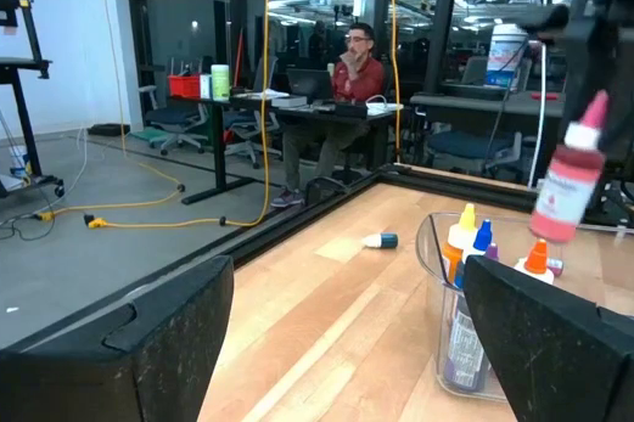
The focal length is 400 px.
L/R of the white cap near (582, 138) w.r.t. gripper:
Right
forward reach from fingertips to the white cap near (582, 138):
191 millimetres
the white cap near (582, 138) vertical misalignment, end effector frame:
Up 5 millimetres
